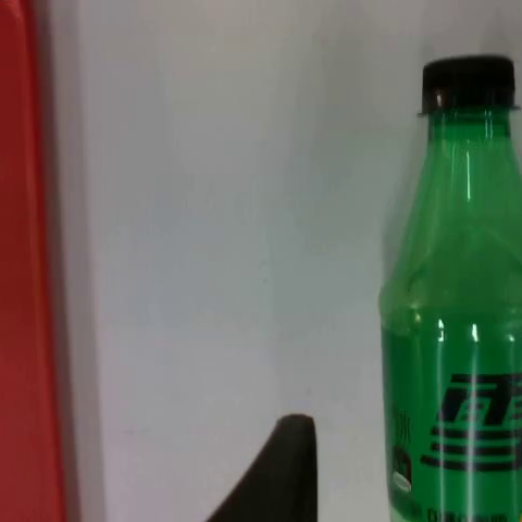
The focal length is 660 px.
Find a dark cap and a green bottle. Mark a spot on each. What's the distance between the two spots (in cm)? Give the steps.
Dark cap: at (462, 82), depth ≈ 20.6 cm
Green bottle: at (474, 298), depth ≈ 19.6 cm
Gap across the image ≈ 6.7 cm
Depth gap = 20.6 - 19.6 = 1.0 cm
Total distance = sqrt(gap across the image^2 + depth gap^2) = sqrt(6.7^2 + 1.0^2) = 6.8 cm
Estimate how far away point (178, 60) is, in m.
0.26
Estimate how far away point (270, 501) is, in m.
0.09
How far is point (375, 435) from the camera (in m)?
0.26
